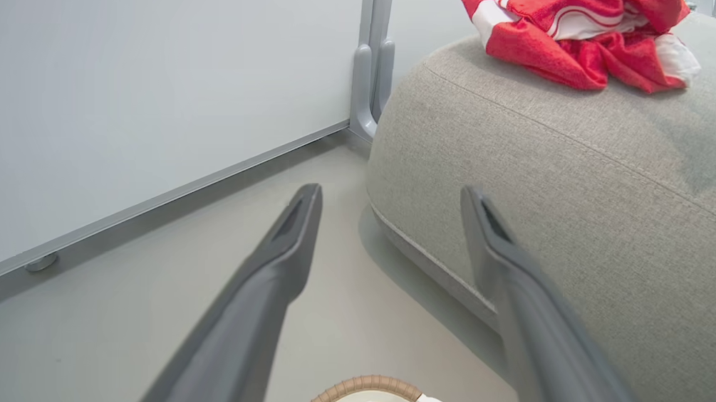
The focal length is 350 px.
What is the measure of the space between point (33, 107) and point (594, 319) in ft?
1.961

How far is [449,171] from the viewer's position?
1.198ft

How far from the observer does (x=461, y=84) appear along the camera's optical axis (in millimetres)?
354

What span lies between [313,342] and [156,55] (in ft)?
1.350

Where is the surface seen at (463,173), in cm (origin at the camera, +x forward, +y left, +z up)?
(35.2, -11.1, 3.0)

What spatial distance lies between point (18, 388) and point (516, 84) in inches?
25.37

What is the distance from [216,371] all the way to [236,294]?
1.4 cm

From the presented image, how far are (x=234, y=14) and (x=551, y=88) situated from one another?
1.317 feet

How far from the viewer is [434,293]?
540 mm

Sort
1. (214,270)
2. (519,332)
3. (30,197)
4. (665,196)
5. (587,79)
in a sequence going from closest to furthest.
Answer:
(519,332), (665,196), (587,79), (30,197), (214,270)

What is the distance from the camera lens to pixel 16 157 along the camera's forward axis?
380 mm

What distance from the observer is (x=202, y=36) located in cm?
43.9

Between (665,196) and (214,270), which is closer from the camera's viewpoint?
(665,196)

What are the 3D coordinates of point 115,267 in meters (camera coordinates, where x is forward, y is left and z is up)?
(0.529, 0.353, -0.097)

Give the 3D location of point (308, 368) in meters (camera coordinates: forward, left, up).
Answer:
(0.451, 0.060, -0.210)

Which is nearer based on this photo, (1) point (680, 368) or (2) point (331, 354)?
(1) point (680, 368)

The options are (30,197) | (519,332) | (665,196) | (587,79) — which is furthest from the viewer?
(30,197)

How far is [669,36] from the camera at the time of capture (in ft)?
0.927

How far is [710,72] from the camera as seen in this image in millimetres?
358

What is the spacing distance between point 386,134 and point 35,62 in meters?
0.373

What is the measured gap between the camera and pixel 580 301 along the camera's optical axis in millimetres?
311

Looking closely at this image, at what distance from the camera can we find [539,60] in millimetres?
310

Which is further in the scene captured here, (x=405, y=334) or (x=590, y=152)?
(x=405, y=334)
